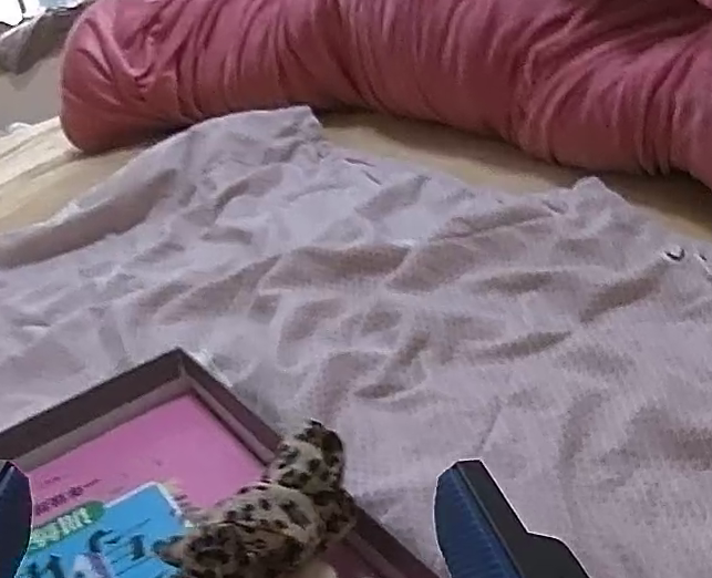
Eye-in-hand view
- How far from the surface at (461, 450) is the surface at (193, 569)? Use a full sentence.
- Between the surface at (193, 569) and the surface at (461, 450), the distance is 14.9 centimetres.
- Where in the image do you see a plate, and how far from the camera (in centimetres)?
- I don't see the plate anywhere in the frame.
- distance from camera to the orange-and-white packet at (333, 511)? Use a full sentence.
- I don't see any orange-and-white packet in this image.
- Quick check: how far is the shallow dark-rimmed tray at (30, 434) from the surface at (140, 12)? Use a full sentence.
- The distance of the shallow dark-rimmed tray at (30, 434) from the surface at (140, 12) is about 90.4 centimetres.
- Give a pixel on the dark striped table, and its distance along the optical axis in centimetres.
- I don't see the dark striped table anywhere in the frame.
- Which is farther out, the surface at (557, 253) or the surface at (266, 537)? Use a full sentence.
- Of the surface at (557, 253) and the surface at (266, 537), the one with the larger depth is the surface at (557, 253).
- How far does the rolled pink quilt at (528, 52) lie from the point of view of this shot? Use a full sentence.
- The rolled pink quilt at (528, 52) appears at a camera distance of 54.7 centimetres.
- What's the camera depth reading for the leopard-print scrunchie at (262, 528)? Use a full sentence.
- Seen from the camera, the leopard-print scrunchie at (262, 528) lies at a depth of 19.2 centimetres.
